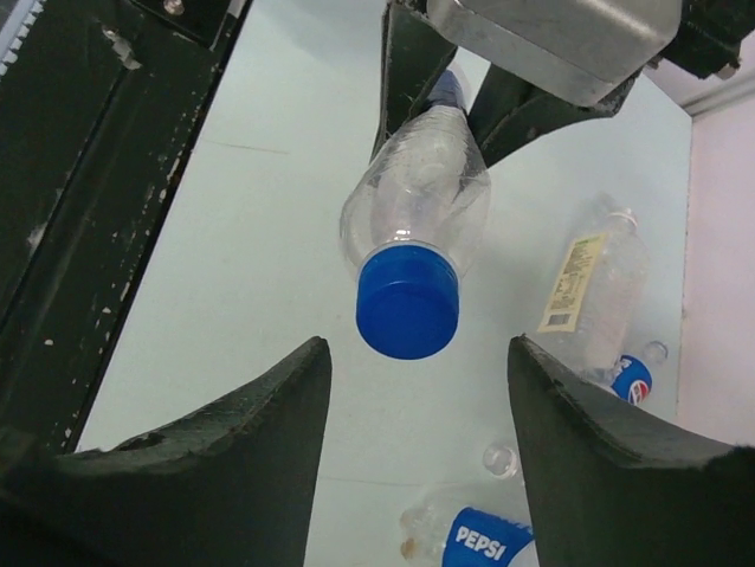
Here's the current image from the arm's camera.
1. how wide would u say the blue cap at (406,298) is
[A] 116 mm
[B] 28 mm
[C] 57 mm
B
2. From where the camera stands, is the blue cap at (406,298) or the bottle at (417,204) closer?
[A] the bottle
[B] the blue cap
B
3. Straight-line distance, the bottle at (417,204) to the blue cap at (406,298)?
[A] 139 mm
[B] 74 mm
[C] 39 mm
C
